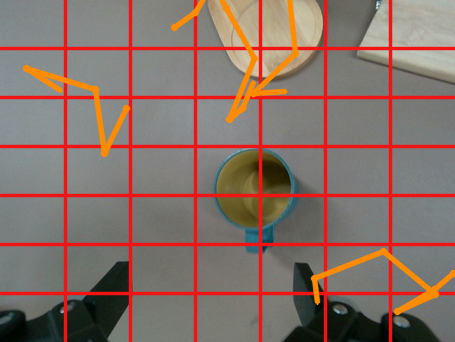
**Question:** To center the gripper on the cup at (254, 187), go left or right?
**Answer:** My answer: right.

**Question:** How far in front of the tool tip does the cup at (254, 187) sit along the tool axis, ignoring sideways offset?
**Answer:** The cup at (254, 187) is 20.6cm ahead.

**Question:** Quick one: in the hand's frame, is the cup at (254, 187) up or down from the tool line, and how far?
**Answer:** 2.6cm up in the tool frame.

